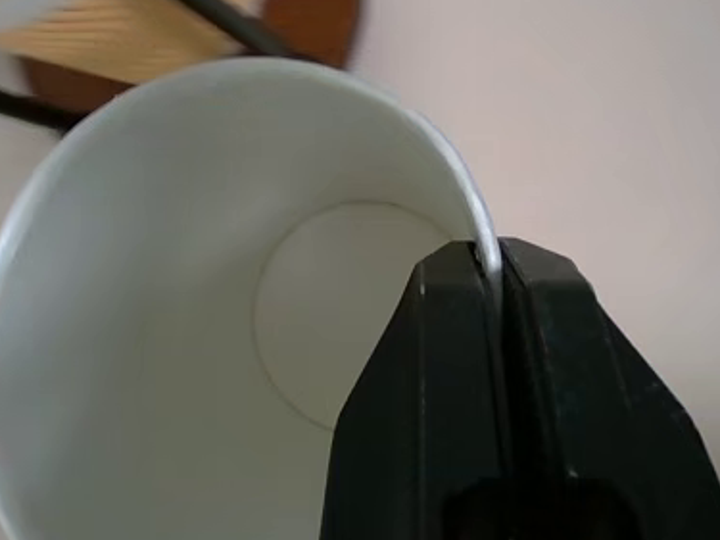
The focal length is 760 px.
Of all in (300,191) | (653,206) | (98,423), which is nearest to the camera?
(98,423)

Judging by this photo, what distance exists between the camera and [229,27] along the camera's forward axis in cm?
13.0

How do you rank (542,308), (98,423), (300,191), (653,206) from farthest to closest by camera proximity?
(653,206) → (300,191) → (98,423) → (542,308)

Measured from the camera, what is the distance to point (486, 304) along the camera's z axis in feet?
0.251

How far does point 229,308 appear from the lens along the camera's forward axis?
0.151m

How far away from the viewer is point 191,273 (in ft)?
0.455

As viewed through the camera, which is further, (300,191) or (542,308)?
(300,191)

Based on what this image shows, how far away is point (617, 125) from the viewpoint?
0.193 metres

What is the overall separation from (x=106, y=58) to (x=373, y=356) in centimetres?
10.8

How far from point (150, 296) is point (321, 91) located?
0.166 feet

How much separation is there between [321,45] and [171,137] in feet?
0.328

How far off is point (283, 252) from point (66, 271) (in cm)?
5.6

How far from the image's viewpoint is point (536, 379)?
0.067 meters

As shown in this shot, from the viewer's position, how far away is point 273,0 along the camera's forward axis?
0.670 feet

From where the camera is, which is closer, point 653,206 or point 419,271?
point 419,271

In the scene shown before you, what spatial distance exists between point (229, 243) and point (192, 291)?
1.1 cm

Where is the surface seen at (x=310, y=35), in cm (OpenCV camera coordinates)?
(-1.4, -6.3, 20.2)

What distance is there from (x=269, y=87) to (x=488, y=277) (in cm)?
4.1

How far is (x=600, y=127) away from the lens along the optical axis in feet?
0.636

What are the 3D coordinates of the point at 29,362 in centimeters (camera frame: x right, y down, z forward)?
(-4.4, 1.2, 10.5)

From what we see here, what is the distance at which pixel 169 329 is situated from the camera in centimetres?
13.5

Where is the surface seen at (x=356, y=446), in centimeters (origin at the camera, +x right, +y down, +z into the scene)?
(0.0, 1.5, 6.6)
